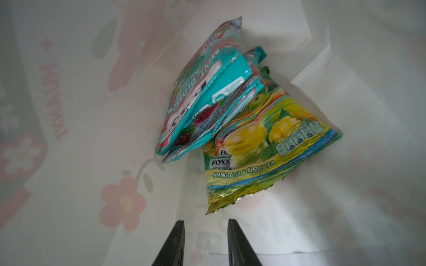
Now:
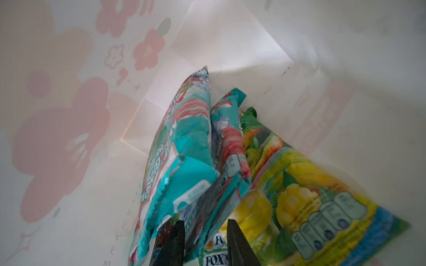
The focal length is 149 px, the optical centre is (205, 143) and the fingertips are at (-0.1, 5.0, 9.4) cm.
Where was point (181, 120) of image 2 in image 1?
[224, 48]
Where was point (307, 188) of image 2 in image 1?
[295, 118]
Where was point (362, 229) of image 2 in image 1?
[318, 137]
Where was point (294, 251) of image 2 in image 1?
[275, 153]
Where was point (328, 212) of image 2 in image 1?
[303, 130]
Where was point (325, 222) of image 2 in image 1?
[300, 135]
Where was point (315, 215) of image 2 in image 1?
[295, 132]
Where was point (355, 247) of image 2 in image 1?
[312, 145]
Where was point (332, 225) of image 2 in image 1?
[303, 136]
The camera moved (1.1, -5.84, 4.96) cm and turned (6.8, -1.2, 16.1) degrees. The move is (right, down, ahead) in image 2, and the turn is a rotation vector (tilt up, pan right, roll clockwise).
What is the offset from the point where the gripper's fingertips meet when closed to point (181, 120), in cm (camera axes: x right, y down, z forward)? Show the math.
Match in image 1: (224, 48)
Lens distortion: small, but non-square pixels can throw off triangulation
Depth by eye ≈ 9.3 cm
Right of the camera = (x - centre x) · depth / focal length = (181 - 205) · 9.3 / 149 = -1.5 cm
Down from the camera = (y - centre y) · depth / focal length = (120 - 143) · 9.3 / 149 = -1.4 cm
Offset = (right, down, depth) - fingertips = (-1.5, -1.4, 9.3) - (-0.1, 5.0, 9.4) = (-1.4, -6.4, -0.1) cm
Between the fingers? no
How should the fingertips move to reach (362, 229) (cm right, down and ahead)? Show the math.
Match in image 1: (318, 137)
Lens distortion: small
Corrected for the turn = (318, 137) rotated by (-6.8, 1.2, -16.1) degrees = (318, 123)
Disparity in y = 123 - 229 = -106 px
Pixels from centre = 123 - 143 = -20 px
Depth = (focal length · move down - pixels from centre · move ahead) / disparity = (149 · (-5.84) - (-20) · 4.96) / (-106) = (-870.16 - (-99.2)) / (-106) = -770.96 / (-106) = 7.3 cm
Right of the camera ≈ 7.7 cm
Down from the camera ≈ 3.9 cm
Offset = (right, down, depth) - fingertips = (7.7, 3.9, 7.3) - (-0.1, 5.0, 9.4) = (7.8, -1.1, -2.1) cm
Between the fingers? no
